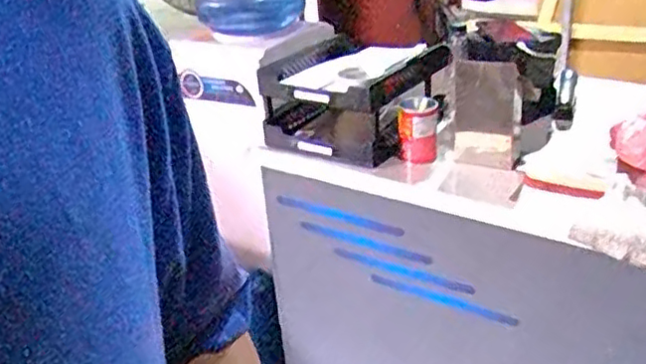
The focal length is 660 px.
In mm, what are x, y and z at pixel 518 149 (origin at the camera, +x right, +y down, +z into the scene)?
(358, -59, 1217)

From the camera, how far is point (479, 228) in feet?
3.54

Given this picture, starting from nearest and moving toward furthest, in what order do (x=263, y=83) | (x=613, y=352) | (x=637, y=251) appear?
(x=637, y=251) → (x=613, y=352) → (x=263, y=83)

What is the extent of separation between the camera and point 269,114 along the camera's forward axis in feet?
4.21

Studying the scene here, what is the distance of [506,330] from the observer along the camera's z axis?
3.761 feet

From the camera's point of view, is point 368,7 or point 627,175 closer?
point 627,175

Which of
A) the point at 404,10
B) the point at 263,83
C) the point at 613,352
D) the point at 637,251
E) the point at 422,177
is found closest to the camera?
the point at 637,251

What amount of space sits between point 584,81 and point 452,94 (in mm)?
358

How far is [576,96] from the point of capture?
4.762ft

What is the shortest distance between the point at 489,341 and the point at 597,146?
0.44 meters

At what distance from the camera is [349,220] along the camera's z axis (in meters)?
1.26

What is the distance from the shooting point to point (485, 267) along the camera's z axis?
3.668 ft

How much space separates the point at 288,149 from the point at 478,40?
42.9cm

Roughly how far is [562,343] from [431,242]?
10.55 inches

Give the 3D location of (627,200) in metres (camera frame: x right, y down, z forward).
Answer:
(0.461, 0.028, 1.005)

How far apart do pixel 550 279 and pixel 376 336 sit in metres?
0.44

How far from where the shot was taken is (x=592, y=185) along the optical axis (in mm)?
1107

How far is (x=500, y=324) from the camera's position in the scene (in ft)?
3.78

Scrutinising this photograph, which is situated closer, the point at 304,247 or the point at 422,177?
the point at 422,177

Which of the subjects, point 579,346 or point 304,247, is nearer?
point 579,346

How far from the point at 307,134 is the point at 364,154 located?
4.88 inches

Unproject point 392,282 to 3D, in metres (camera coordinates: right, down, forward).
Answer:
(0.134, 0.195, 1.287)

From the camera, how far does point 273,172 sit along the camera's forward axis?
1.34 m
